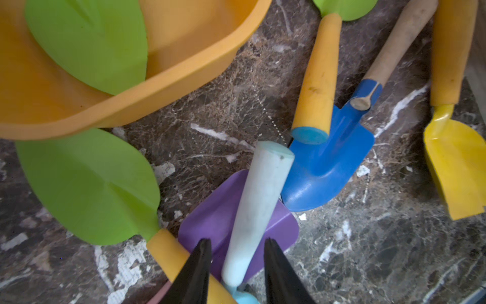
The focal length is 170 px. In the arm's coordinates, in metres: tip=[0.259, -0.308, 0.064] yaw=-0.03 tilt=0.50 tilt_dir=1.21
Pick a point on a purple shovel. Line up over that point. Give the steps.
Purple shovel: pixel (215, 213)
Where the gripper would land: (230, 225)
Offset right in the image ≈ -0.010 m
Offset up in the image ≈ 0.007 m
Image right, in the arm's axes = (cos(yaw), sin(yaw)) = (cos(-0.03), sin(-0.03)) = (1.000, -0.030)
Image up, in the arm's axes = (-sin(yaw), cos(yaw)) = (0.030, 1.000)
Move = offset right · image right + offset up · image up = -0.010 · (1.000, -0.030) + 0.007 · (0.030, 1.000) = (-0.010, 0.007) m
Target = tip + move = (0.259, -0.308) + (-0.010, 0.007) = (0.249, -0.301) m
Length of the move = √((-0.010)² + 0.007²) = 0.012 m
Lined up before moving (within 0.02 m)? 0.012 < 0.02, so yes
